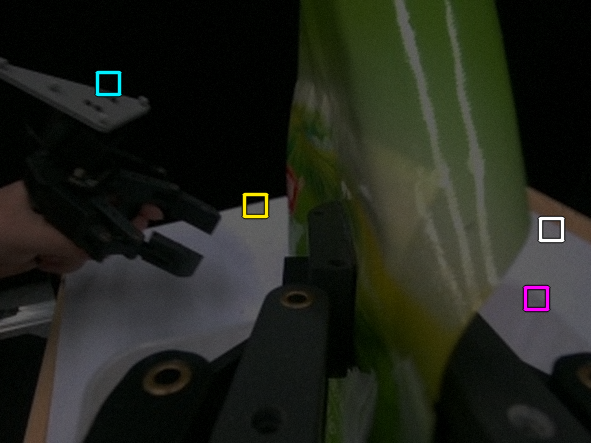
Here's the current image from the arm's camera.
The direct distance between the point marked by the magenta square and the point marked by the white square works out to 25 cm.
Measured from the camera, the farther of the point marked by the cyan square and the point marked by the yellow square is the point marked by the cyan square.
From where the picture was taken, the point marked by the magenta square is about 22 cm away.
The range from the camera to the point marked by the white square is 42 cm.
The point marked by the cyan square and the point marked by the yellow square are 33 cm apart.
